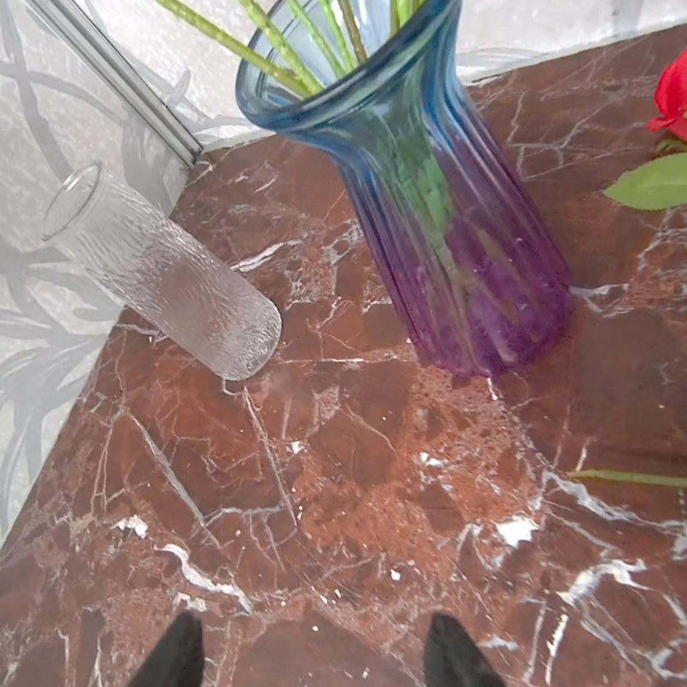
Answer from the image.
the vase near (440, 210) depth (from camera):
22 cm
required lateral move for the vase near (440, 210):
Right
the vase near (440, 210) vertical displacement from fingertip boresight, wrist camera:
Up by 5 cm
